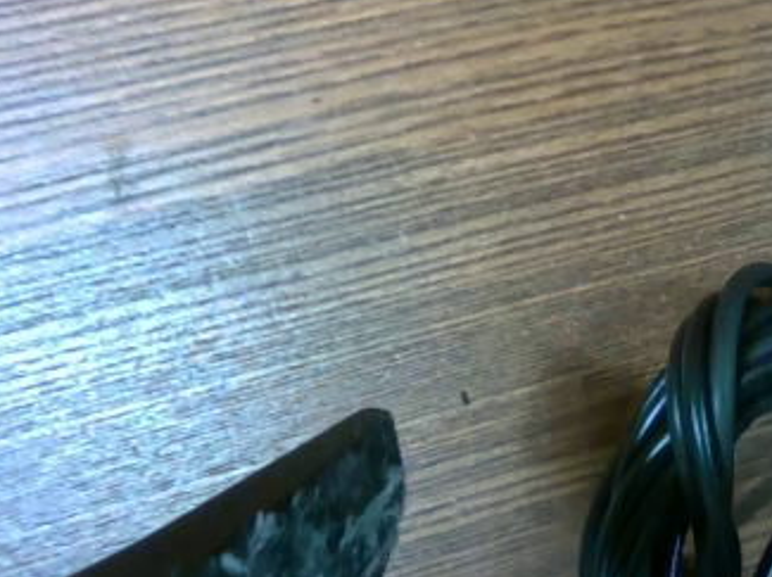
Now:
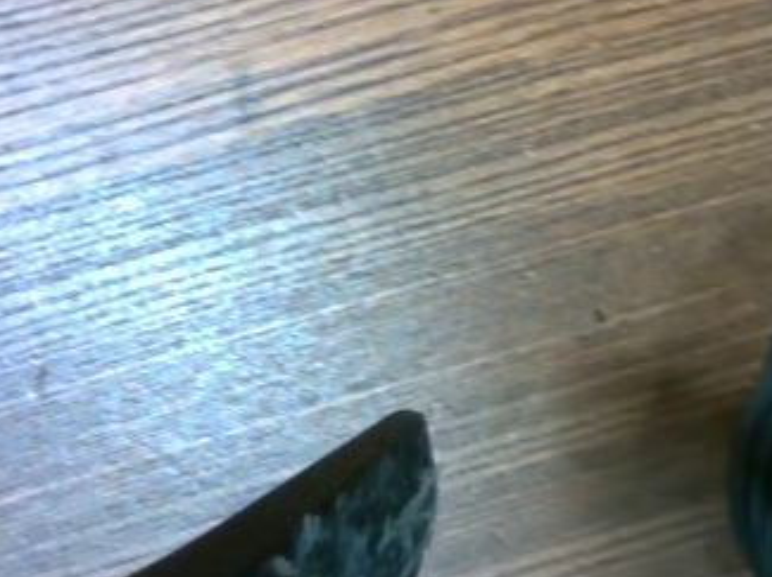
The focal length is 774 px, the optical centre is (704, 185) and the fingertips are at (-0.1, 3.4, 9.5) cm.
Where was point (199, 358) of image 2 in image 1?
[46, 442]
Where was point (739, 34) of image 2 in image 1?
[611, 130]
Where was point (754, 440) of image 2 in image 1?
[602, 517]
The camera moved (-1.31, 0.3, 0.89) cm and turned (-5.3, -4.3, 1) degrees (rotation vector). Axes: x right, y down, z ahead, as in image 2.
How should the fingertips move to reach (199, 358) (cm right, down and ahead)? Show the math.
In image 1: (46, 442)
Lens distortion: small
Without the rotation = (46, 442) rotated by (5.3, 4.3, -1) degrees = (158, 363)
Parallax in x = 158 − 199 = -41 px
Pixels from centre = 158 − 704 = -546 px
Depth = (focal length × move right − pixels from centre × move ahead) / parallax = (774 × (-1.31) − (-546) × 0.89) / (-41) = (-1013.94 − (-485.94)) / (-41) = -528 / (-41) = 12.9 cm
Right of the camera ≈ -8.6 cm
Down from the camera ≈ 2.9 cm
Offset = (right, down, depth) − fingertips = (-8.6, 2.9, 12.9) − (-0.1, 3.4, 9.5) = (-8.5, -0.5, 3.4) cm
Would closing now pinch that exact spot? no
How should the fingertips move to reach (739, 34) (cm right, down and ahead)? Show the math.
In image 1: (611, 130)
Lens distortion: small
Without the rotation = (611, 130) rotated by (5.3, 4.3, -1) degrees = (667, 59)
Parallax in x = 667 − 739 = -72 px
Pixels from centre = 667 − 704 = -37 px
Depth = (focal length × move right − pixels from centre × move ahead) / parallax = (774 × (-1.31) − (-37) × 0.89) / (-72) = (-1013.94 − (-32.93)) / (-72) = -981.01 / (-72) = 13.6 cm
Right of the camera = (x − centre x) × depth / focal length = (739 − 704) × 13.6 / 774 = 0.6 cm
Down from the camera = (y − centre y) × depth / focal length = (34 − 185) × 13.6 / 774 = -2.7 cm
Offset = (right, down, depth) − fingertips = (0.6, -2.7, 13.6) − (-0.1, 3.4, 9.5) = (0.7, -6.1, 4.1) cm
Would closing now pinch that exact spot? no
